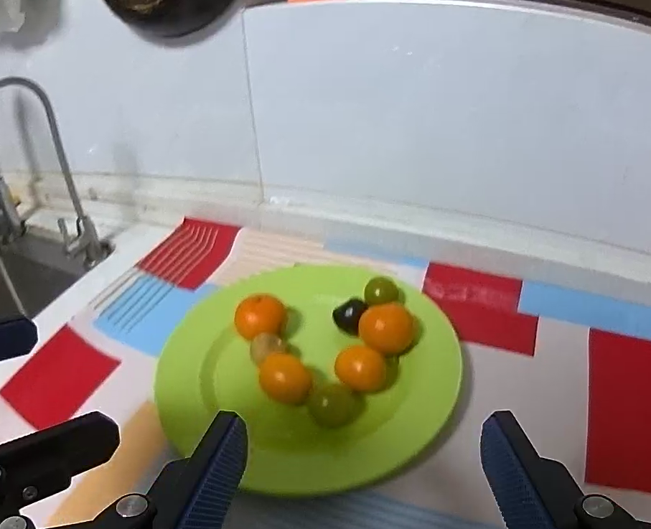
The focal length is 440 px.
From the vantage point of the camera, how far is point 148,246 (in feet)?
1.65

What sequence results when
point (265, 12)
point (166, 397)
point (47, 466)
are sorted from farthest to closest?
point (265, 12), point (166, 397), point (47, 466)

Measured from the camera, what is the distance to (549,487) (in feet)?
0.24

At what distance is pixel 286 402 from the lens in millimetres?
277

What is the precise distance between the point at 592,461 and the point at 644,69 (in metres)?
0.28

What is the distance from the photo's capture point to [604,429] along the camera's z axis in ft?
0.79

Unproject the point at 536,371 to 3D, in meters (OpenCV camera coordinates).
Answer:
(0.156, 0.078, 0.294)

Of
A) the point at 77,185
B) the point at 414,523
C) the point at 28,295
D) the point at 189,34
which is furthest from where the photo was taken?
the point at 77,185

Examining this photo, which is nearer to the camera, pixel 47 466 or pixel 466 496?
pixel 47 466

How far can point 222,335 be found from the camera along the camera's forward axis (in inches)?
13.43

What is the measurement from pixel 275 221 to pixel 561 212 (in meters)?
0.28

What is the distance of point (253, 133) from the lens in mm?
429

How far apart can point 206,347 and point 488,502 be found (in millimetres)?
230

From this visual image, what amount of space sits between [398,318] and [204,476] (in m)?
0.23

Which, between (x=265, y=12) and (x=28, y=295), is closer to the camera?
(x=265, y=12)

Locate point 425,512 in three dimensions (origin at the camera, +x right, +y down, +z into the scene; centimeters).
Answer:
(5.4, 14.0, 21.6)

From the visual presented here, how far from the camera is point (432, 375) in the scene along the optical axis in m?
0.28

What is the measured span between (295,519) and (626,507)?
20.2cm

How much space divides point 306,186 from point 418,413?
25.7cm

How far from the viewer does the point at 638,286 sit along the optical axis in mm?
310

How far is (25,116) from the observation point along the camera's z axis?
597mm

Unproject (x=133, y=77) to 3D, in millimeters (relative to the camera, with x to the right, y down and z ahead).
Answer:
(-230, -223, 455)
